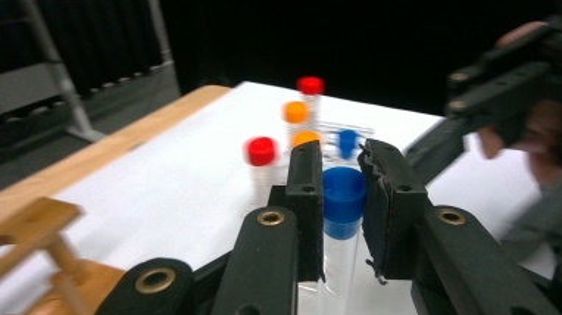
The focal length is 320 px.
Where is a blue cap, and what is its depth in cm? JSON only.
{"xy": [343, 178], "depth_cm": 8.8}
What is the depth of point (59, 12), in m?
1.752
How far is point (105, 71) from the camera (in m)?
2.060
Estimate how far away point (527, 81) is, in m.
0.157
